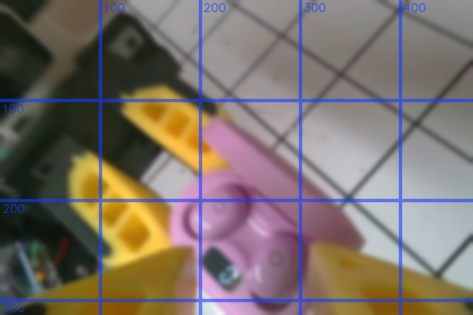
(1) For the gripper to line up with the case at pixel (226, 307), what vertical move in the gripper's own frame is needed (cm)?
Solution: Jog 3.6 centimeters down.
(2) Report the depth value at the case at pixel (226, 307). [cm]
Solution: I'd say 12.3 centimeters.
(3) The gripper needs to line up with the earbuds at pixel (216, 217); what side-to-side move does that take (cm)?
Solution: Probably 1.1 centimeters left.
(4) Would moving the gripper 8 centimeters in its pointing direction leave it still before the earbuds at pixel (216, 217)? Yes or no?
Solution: No
